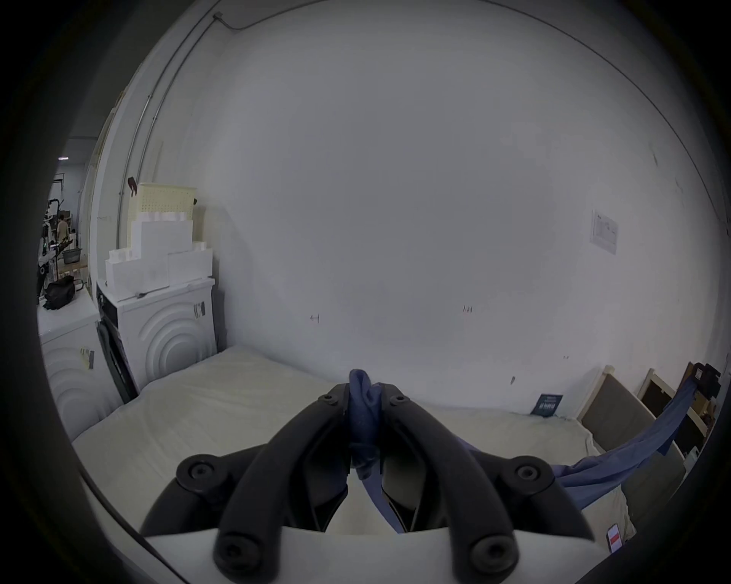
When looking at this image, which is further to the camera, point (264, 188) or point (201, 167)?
point (201, 167)

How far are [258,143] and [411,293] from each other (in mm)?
1094

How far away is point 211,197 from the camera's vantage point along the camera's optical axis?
3.316 feet

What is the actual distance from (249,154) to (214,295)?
2.808 ft

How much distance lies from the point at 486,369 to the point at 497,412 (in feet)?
0.83

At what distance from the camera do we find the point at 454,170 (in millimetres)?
708

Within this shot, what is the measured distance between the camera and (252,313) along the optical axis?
1.07m

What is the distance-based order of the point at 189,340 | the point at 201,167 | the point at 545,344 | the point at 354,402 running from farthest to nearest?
the point at 201,167
the point at 189,340
the point at 545,344
the point at 354,402

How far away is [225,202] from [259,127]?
0.47 metres

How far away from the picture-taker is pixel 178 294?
75.0 cm

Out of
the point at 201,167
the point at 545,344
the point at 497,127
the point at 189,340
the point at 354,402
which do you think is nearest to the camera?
the point at 354,402

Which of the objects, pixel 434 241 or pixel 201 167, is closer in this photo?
pixel 434 241

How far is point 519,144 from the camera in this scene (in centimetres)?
60.2

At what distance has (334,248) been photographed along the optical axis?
89.0 centimetres

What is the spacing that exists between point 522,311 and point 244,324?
1403mm

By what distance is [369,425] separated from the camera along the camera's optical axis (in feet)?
0.28

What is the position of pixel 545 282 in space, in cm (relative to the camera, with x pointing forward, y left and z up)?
(69.9, -74.8, 4.2)

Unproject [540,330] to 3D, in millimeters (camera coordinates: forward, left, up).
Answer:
(739, -763, -168)

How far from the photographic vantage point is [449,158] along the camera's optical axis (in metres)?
0.70

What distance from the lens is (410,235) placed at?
806 mm

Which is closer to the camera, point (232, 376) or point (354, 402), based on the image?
point (354, 402)

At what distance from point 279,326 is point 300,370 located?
255 mm

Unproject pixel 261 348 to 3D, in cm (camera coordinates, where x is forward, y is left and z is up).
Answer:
(109.5, 58.6, -31.3)
